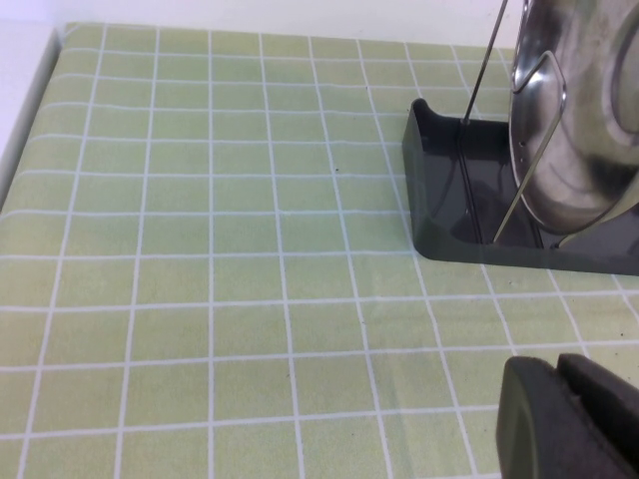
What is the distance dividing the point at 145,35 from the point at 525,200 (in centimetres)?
38.7

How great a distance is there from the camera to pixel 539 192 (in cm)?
44.1

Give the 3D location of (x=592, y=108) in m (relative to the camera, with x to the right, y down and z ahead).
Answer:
(0.186, -0.094, 0.408)

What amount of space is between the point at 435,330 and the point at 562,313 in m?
0.095

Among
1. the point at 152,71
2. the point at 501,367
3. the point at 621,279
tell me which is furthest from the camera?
the point at 152,71

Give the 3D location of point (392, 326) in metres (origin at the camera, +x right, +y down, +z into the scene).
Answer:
(0.052, 0.053, 0.402)

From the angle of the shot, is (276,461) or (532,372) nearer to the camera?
(532,372)

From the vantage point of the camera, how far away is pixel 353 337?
0.393 metres

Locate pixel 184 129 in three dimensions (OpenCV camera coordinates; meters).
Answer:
(-0.110, -0.099, 0.507)

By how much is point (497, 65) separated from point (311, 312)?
1.212 feet

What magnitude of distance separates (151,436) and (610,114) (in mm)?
344

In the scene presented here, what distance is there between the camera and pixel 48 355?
0.362 metres

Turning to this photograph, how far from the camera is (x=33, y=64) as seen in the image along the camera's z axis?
0.540 meters

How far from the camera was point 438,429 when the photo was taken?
0.359 metres

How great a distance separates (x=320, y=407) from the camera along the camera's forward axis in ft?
1.180

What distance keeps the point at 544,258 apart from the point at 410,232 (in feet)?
0.321

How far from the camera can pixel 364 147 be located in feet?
1.695

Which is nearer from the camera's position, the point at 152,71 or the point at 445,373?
the point at 445,373

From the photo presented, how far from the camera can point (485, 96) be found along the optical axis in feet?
1.917

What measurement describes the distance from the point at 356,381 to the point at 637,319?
0.210m

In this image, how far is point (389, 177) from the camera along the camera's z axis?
0.496 metres

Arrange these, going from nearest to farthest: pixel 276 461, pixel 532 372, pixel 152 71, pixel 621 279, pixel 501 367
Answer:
pixel 532 372 < pixel 276 461 < pixel 501 367 < pixel 621 279 < pixel 152 71

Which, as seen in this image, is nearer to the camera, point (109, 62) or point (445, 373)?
point (445, 373)
